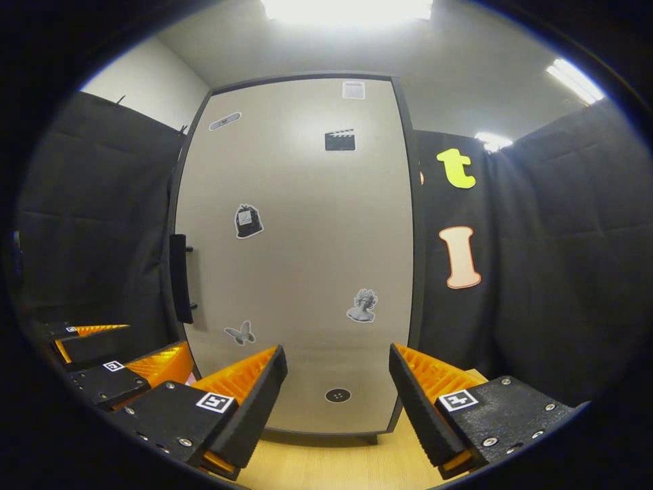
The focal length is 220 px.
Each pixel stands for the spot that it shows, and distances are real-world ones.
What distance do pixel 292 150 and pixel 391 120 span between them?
16.7cm

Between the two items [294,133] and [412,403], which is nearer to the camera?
[412,403]

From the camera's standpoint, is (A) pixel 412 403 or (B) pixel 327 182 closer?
(A) pixel 412 403

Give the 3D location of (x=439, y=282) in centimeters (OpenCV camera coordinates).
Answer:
(52.6, 19.4, 89.8)

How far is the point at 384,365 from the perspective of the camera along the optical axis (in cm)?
27.3

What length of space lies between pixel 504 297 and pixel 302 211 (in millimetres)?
877

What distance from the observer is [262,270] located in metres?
0.288

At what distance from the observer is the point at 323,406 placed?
0.911ft

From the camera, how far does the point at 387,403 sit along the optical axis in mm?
271

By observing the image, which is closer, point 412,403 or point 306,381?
point 412,403

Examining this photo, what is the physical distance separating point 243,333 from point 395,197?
31.4 cm

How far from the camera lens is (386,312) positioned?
0.274 m

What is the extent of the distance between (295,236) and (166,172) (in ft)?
4.084

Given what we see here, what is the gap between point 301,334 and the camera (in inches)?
11.10

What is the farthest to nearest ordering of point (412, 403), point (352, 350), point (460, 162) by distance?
point (460, 162), point (352, 350), point (412, 403)

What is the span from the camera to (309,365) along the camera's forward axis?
28.0cm

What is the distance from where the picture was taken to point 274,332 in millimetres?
284

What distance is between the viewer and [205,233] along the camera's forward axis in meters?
0.295

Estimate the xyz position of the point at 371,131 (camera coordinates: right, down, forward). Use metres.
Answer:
(0.066, -0.198, 0.283)

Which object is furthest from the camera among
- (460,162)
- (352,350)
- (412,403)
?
(460,162)

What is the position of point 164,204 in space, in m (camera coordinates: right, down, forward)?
(-0.908, -0.261, 0.939)

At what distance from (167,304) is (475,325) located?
1.442 metres

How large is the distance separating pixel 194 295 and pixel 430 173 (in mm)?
1180
